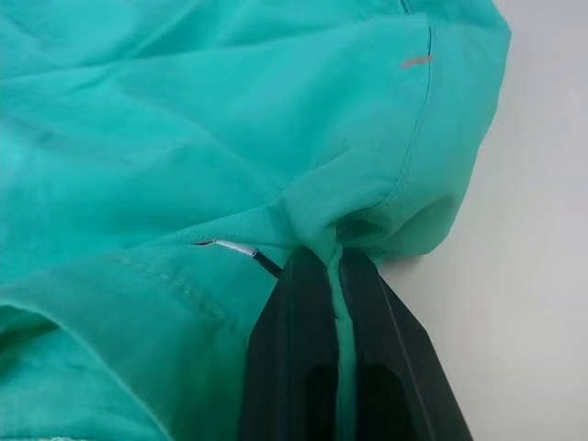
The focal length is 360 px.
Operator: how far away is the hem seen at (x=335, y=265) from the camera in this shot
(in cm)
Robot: 7.5 centimeters
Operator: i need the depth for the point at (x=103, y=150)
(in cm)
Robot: 12.2 centimeters
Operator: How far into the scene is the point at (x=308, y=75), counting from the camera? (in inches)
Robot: 4.8 inches
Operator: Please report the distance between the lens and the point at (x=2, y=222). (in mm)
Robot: 113 millimeters
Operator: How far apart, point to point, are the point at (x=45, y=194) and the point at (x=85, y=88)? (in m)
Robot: 0.047 meters
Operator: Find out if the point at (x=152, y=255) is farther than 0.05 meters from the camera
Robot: yes
